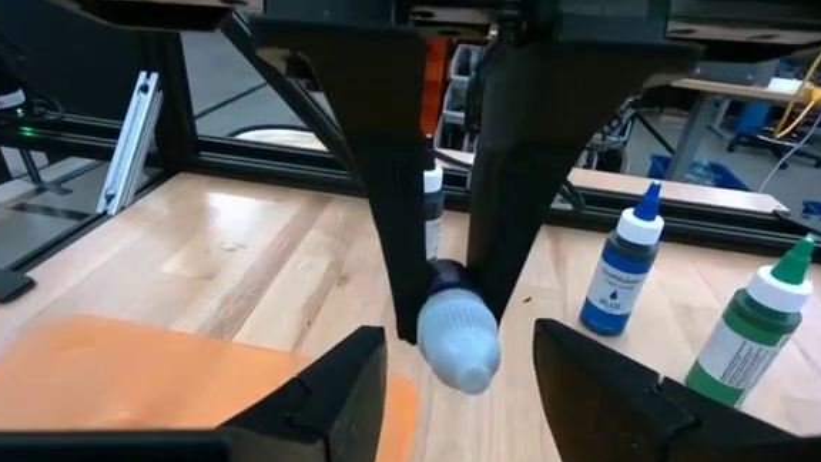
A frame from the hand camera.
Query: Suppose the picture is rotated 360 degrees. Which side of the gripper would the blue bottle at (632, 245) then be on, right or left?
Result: right
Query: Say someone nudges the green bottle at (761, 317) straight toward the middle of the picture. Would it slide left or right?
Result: left
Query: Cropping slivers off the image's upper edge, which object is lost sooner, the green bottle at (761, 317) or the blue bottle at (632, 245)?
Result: the blue bottle
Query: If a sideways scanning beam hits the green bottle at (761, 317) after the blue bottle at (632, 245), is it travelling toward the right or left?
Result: right
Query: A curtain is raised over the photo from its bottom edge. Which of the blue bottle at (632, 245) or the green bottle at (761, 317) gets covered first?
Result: the green bottle
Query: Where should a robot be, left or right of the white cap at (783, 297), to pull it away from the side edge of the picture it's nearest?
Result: left
